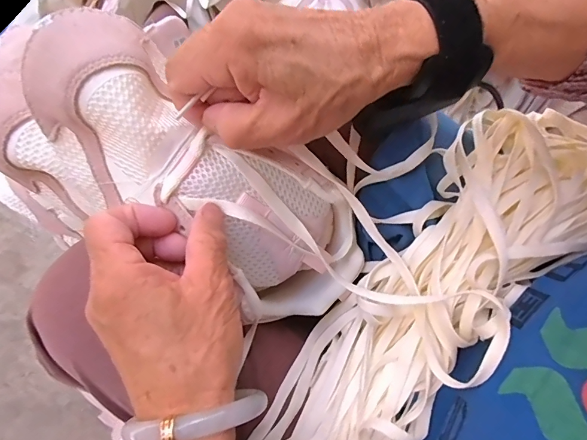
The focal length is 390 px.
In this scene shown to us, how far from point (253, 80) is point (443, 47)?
89 millimetres

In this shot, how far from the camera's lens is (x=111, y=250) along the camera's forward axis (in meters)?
0.187

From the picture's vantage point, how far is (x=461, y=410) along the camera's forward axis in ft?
0.755

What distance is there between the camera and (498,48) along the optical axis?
0.602ft

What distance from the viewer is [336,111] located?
0.618 feet

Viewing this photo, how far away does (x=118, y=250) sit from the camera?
18.8 centimetres

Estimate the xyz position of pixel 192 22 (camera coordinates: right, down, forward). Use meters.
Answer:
(-0.166, -0.326, 0.642)

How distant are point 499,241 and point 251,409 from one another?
0.176 meters

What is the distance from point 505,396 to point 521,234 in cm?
10.1

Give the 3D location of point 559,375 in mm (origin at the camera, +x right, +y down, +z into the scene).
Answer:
(141, 82, 203)

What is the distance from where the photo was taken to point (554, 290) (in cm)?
23.2

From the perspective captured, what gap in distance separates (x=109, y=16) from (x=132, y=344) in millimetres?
168

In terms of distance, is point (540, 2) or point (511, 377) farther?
point (511, 377)

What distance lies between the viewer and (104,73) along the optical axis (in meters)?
0.195

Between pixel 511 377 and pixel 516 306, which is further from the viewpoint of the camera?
pixel 516 306

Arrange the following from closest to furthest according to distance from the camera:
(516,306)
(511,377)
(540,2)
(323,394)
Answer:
(540,2), (511,377), (516,306), (323,394)

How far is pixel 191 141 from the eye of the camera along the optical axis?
222 millimetres

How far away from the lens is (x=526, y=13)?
0.576 ft

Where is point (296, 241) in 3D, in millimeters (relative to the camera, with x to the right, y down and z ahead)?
(2, 14, 256)

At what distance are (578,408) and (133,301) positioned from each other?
222mm

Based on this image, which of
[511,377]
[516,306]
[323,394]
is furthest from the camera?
[323,394]

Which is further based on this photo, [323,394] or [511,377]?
[323,394]

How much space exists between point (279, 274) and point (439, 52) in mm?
163
